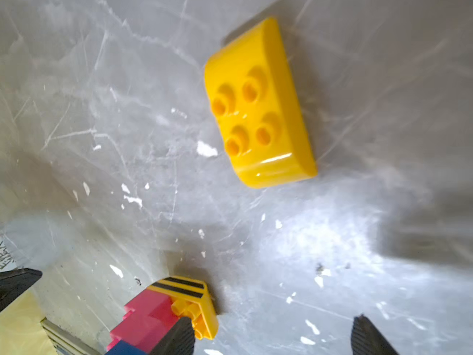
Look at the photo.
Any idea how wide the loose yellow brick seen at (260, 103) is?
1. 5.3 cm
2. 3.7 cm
2
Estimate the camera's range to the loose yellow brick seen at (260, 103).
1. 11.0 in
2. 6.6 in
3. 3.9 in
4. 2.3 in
3
